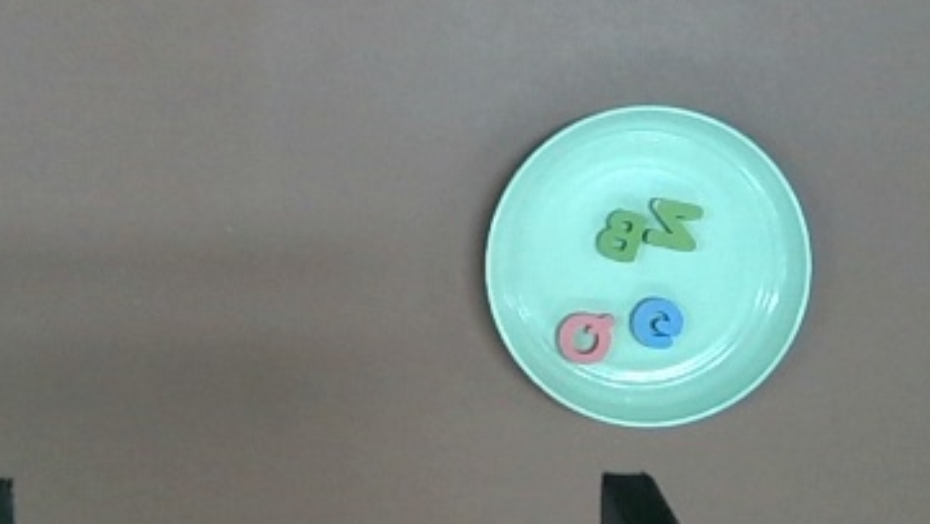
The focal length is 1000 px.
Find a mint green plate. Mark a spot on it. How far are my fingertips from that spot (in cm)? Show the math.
Where the fingertips would meet: at (308, 494), depth ≈ 16.4 cm
Mint green plate: at (651, 255), depth ≈ 63.0 cm
Ahead = object depth - fingertip depth = 63.0 - 16.4 = 46.6 cm
Right of the fingertips ≈ 18.7 cm
Down from the fingertips ≈ 1.8 cm
Straight-line distance = √(ahead² + right² + down²) = √(46.6² + 18.7² + 1.8²) = 50.2 cm
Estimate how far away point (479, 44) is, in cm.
63.2
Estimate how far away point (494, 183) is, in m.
0.635
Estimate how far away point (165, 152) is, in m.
0.642
